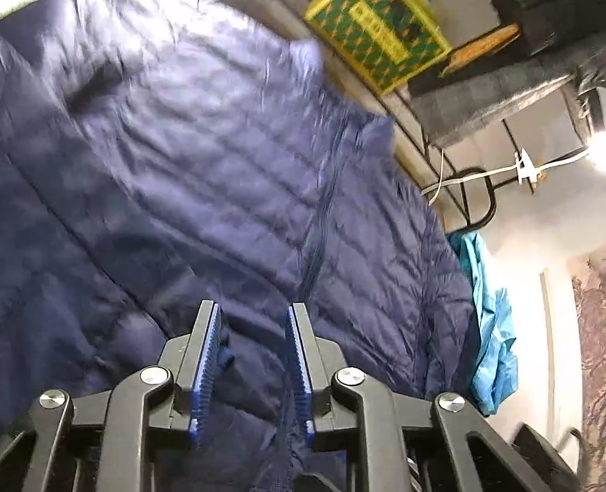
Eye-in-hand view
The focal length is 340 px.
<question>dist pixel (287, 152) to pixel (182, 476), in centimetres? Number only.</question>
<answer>31.3</answer>
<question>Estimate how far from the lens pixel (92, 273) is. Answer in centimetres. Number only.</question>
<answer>17.2</answer>
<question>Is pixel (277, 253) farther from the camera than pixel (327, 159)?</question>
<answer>No</answer>
